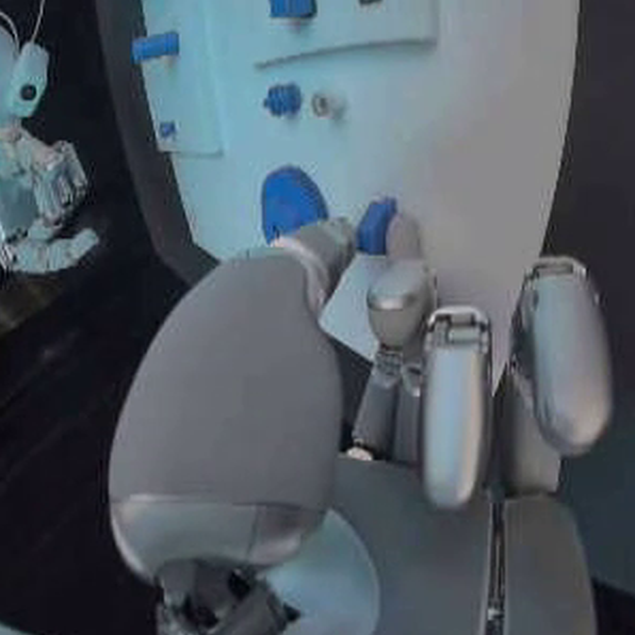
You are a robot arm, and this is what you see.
Question: how far away is the spot at pixel (548,177) from the spot at pixel (531,160)
I need it in centimeters. Leave out the unit.
Answer: 0.8

Question: distance from camera to the spot at pixel (116,62)? I need it in centimeters. Leave out the unit.
Answer: 35.5

Question: Report the depth value at the spot at pixel (194,152). I need it in centimeters. Leave out the unit.
Answer: 23.9

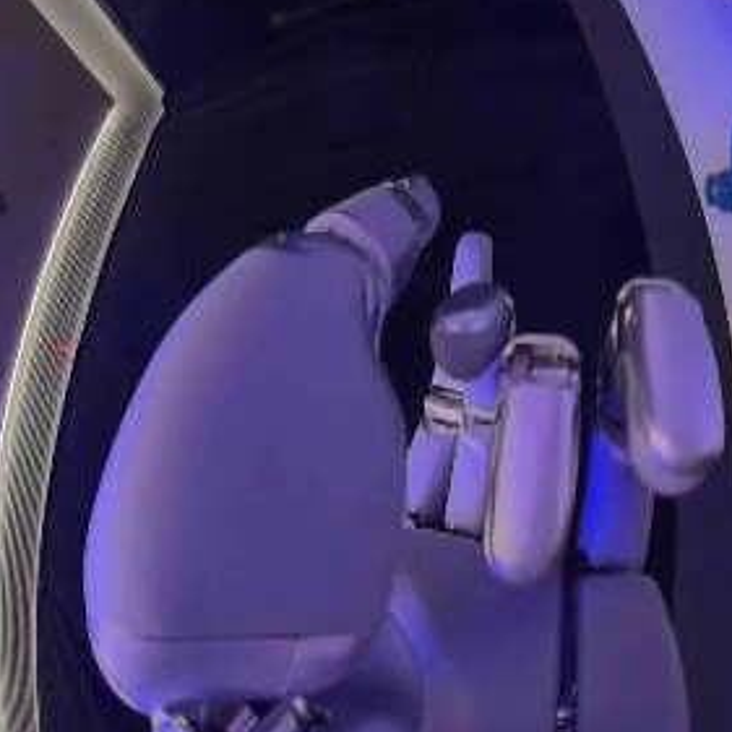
Question: how far away is the spot at pixel (79,467) from the spot at pixel (222,19)
I need it in centimeters. Leave out the unit.
Answer: 148.4

Question: distance from camera to the spot at pixel (451,56)? I need it in centimeters. Leave out the unit.
Answer: 77.5

Question: Report the depth value at the spot at pixel (235,45). I need it in centimeters. Leave out the unit.
Answer: 122.3

